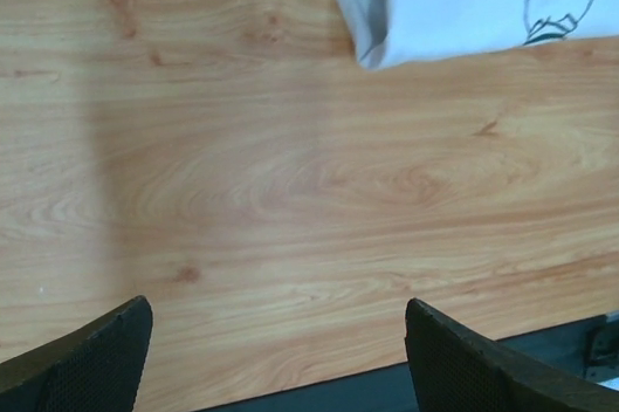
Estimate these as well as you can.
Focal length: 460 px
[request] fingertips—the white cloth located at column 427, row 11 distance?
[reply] 26.0 centimeters.
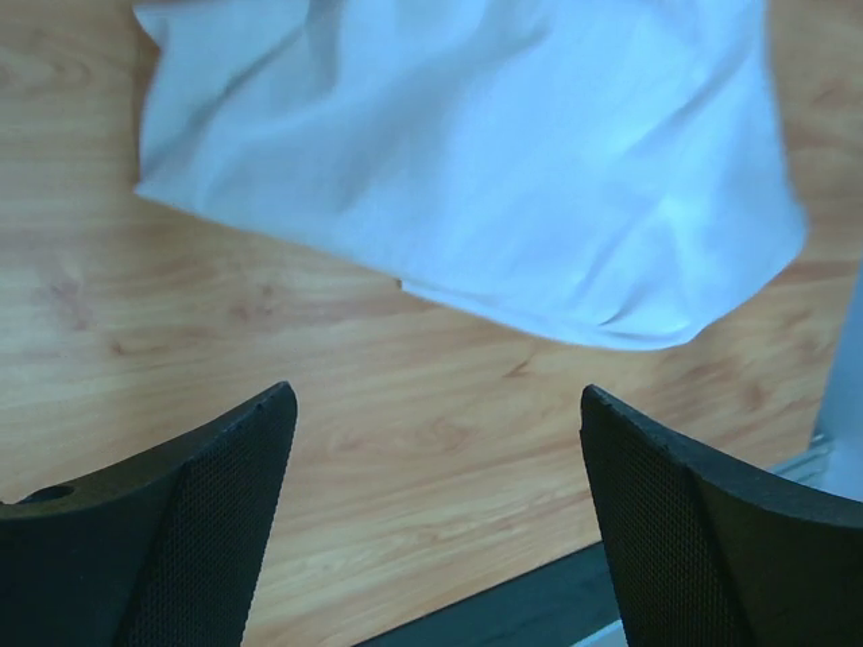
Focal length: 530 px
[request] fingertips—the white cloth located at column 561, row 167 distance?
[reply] 25.3 centimeters.
